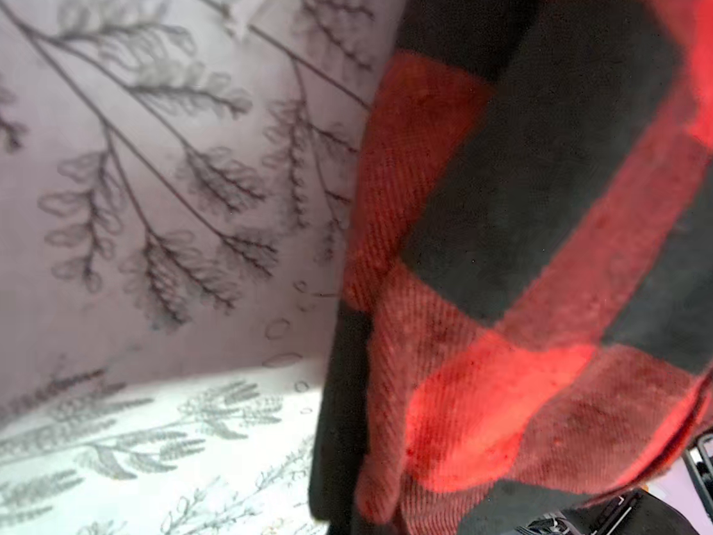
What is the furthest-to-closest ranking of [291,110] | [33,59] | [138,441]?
[138,441]
[291,110]
[33,59]

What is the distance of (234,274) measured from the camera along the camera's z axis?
86 mm

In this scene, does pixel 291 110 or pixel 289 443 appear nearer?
pixel 291 110

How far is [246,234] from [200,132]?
0.021 meters

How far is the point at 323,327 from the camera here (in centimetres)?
11.2

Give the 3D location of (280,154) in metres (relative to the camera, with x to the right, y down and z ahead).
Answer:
(-0.014, -0.019, 0.077)

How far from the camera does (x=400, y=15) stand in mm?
74

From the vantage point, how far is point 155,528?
0.381ft

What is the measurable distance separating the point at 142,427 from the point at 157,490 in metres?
0.024

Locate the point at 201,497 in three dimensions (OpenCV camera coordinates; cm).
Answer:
(-4.2, 5.9, 12.1)

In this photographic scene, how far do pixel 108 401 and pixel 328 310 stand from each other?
1.94 inches

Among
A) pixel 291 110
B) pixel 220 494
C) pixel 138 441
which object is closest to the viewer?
pixel 291 110

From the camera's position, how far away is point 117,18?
2.10 inches

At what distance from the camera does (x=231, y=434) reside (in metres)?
0.114

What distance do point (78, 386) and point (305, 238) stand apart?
0.048 meters

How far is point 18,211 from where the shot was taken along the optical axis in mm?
59

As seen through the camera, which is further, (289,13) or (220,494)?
(220,494)

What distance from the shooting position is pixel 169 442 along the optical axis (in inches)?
4.00

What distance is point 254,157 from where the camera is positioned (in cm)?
7.4

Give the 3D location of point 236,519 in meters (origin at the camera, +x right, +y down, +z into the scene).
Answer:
(-0.037, 0.074, 0.139)

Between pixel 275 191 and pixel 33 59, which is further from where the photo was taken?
pixel 275 191

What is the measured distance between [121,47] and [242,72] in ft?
0.053
